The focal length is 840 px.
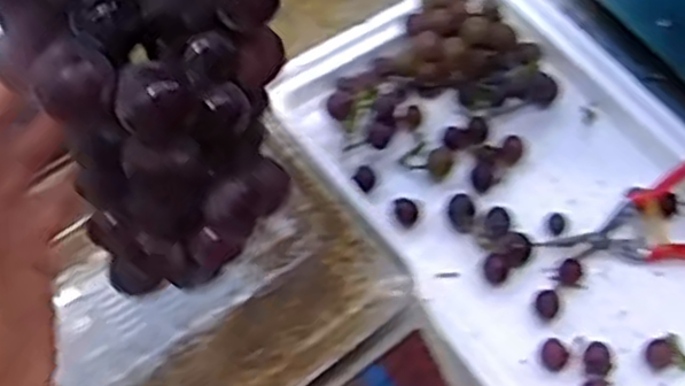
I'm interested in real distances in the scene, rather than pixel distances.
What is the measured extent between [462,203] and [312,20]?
270mm

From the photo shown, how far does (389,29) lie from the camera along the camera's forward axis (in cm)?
79.6

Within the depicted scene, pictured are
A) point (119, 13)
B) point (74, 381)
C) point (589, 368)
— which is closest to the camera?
point (119, 13)

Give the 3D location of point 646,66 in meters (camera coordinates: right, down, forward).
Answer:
(0.310, -0.129, 0.841)

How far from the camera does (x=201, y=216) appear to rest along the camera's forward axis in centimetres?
31.7

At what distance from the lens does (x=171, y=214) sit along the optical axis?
311mm

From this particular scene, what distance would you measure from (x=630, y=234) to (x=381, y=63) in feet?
0.90

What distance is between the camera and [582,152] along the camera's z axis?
2.531 feet

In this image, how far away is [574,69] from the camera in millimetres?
794

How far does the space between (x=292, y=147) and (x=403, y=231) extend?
13.5 cm

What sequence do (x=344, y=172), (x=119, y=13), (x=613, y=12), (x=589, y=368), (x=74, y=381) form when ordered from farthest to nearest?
(x=613, y=12) > (x=344, y=172) > (x=589, y=368) > (x=74, y=381) > (x=119, y=13)

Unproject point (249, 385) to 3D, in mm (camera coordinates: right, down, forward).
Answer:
(-59, 123, 549)

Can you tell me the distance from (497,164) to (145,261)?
471 millimetres

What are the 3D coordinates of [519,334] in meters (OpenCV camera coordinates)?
(0.140, 0.112, 0.666)

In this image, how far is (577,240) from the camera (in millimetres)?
704

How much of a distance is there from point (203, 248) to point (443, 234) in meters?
0.41

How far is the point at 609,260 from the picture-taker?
700 millimetres

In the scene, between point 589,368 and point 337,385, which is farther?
point 589,368

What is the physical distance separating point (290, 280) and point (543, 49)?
38.3 cm

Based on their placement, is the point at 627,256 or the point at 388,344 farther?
the point at 627,256

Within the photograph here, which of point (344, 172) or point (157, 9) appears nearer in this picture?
point (157, 9)

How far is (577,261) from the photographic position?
0.69 meters

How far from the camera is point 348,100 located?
73.7 centimetres
